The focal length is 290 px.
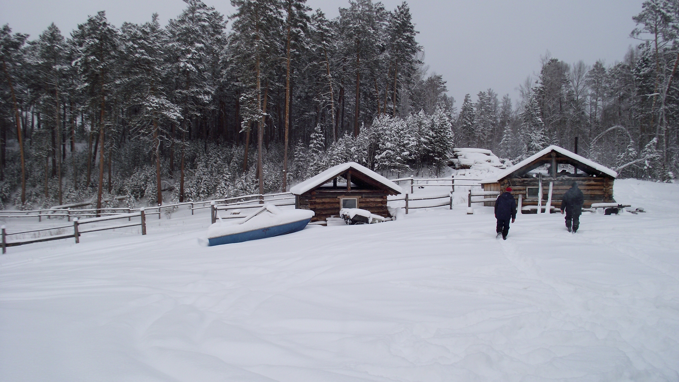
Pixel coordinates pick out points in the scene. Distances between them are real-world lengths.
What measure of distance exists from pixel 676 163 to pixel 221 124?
151 ft

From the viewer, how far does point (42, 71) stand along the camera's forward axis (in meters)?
26.6

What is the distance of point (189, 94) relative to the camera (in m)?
25.0

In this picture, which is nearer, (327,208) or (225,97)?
(327,208)

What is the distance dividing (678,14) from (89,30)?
1769 inches

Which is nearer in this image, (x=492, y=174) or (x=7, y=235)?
(x=7, y=235)

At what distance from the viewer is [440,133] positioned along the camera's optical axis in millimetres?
29094

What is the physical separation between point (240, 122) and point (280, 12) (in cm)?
1568

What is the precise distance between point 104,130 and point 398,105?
31.6 m

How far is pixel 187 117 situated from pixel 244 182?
32.7ft

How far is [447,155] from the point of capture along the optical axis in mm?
29469

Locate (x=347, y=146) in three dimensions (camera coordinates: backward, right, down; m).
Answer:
(-27.47, 0.77, -4.22)

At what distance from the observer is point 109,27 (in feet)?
69.5

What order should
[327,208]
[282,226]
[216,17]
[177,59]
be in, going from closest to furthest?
[282,226] → [327,208] → [177,59] → [216,17]

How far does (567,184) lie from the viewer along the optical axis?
1659cm

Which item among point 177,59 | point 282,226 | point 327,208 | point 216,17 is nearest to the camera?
point 282,226

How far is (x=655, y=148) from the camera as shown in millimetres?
25344

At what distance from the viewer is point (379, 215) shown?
578 inches

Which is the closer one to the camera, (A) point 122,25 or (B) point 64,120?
(A) point 122,25

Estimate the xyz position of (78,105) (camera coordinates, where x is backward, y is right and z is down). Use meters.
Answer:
(-30.77, -27.83, -9.07)

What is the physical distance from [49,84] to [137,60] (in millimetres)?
13645

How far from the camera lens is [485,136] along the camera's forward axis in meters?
49.7

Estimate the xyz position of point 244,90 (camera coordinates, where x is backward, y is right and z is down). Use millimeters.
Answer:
(-30578, -10053, -10646)
